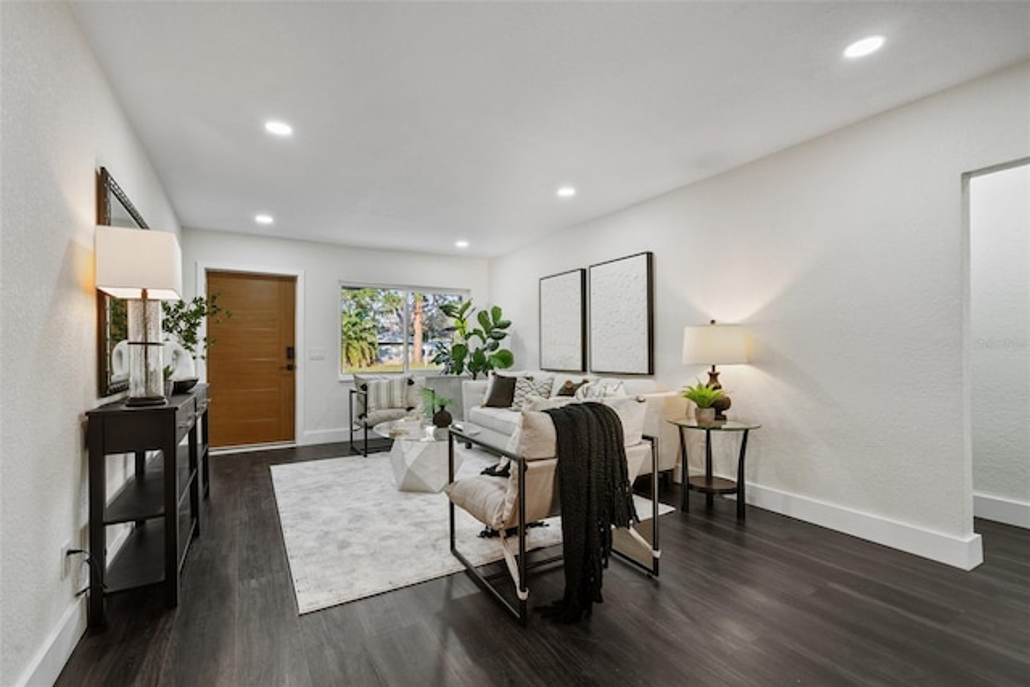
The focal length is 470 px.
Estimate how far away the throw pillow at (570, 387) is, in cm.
476.6
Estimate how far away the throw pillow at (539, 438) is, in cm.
206.1
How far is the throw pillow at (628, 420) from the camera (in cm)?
240.6
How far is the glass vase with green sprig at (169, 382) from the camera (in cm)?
271.1
